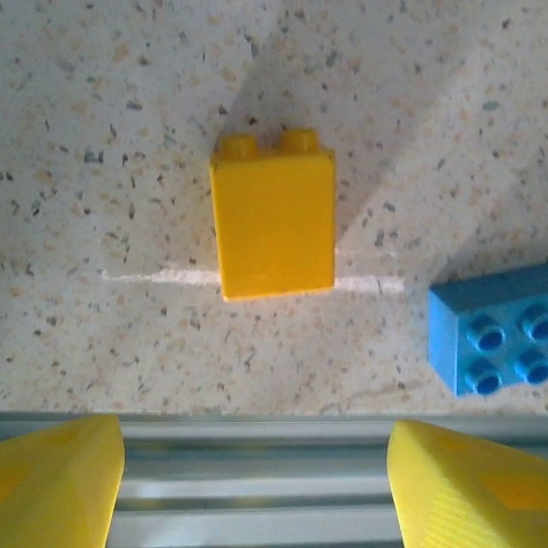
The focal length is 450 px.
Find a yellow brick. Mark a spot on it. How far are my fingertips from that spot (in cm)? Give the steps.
Where the fingertips would meet: pixel (254, 442), depth ≈ 9.3 cm
Yellow brick: pixel (273, 214), depth ≈ 11.6 cm
Forward = object depth - fingertip depth = 11.6 - 9.3 = 2.3 cm
Right of the fingertips ≈ 0.5 cm
Down from the fingertips ≈ -5.0 cm
Total distance = √(forward² + right² + down²) = √(2.3² + 0.5² + (-5.0)²) = 5.5 cm
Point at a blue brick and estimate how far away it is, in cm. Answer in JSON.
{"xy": [532, 321], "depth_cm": 12.9}
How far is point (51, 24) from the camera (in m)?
0.107
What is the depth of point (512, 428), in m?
0.180
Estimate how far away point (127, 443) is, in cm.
16.6
